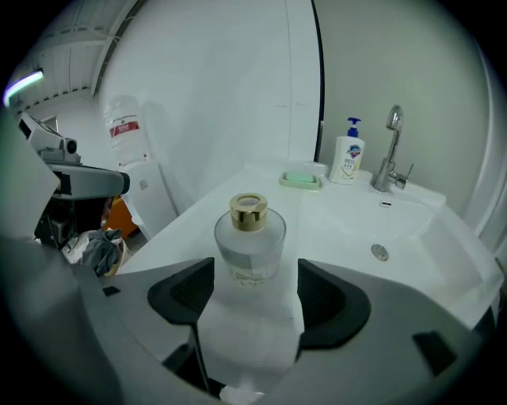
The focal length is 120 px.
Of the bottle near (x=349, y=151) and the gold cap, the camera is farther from the bottle.
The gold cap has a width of 0.03 meters.
